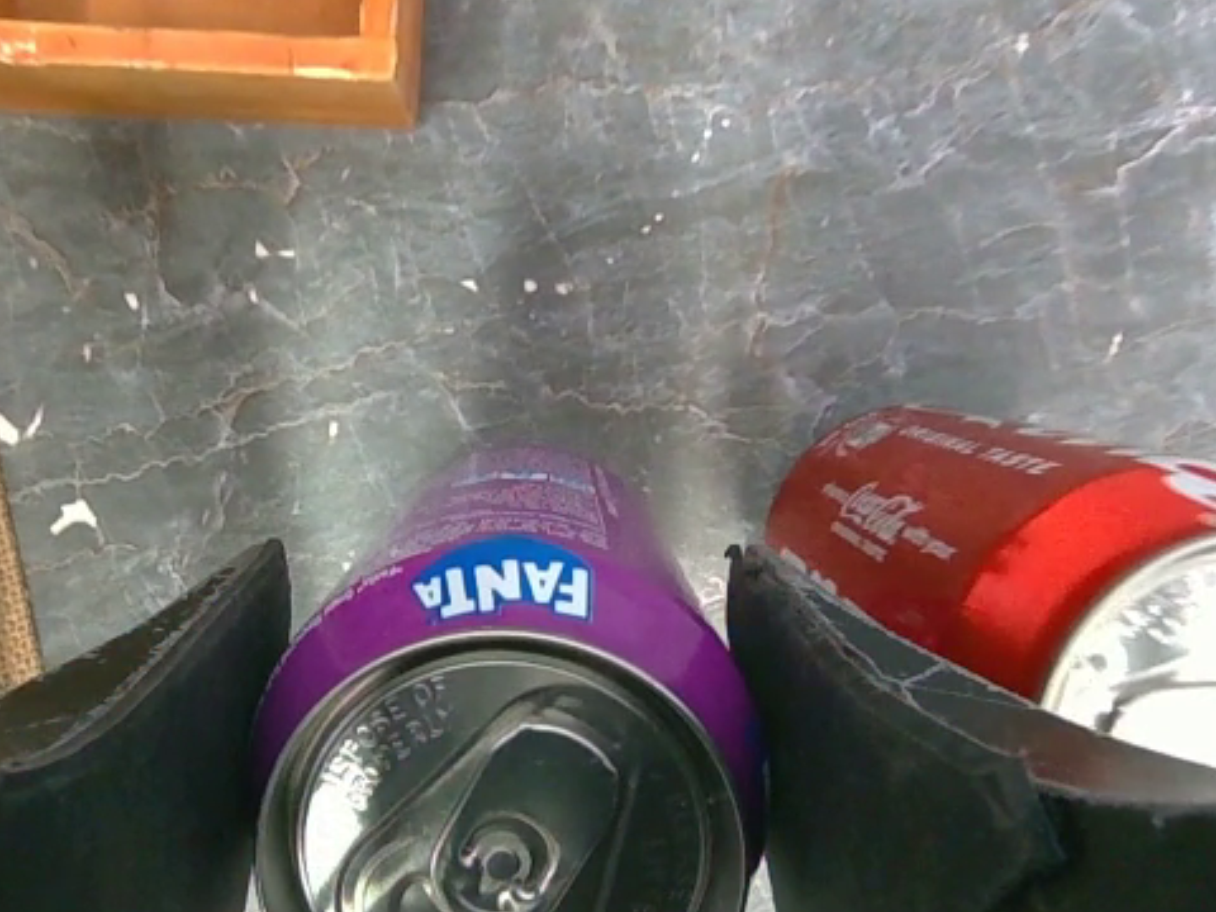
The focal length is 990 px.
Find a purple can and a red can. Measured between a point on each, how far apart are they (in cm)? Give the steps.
Purple can: at (507, 753), depth ≈ 10.4 cm
Red can: at (1143, 591), depth ≈ 11.8 cm
Difference across the image ≈ 7.8 cm
Depth difference = 11.8 - 10.4 = 1.4 cm
Distance = √(difference across the image² + depth difference²) = √(7.8² + 1.4²) = 7.9 cm
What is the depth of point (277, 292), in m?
0.22
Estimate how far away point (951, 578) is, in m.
0.14
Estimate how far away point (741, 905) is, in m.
0.11
